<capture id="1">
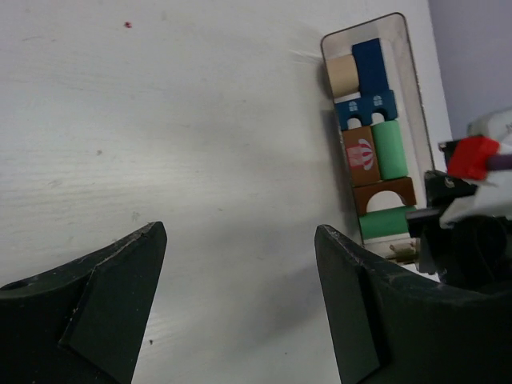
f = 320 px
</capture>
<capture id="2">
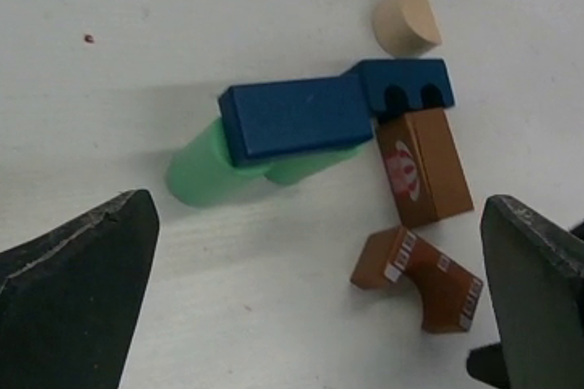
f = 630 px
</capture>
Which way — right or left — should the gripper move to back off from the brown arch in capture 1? left
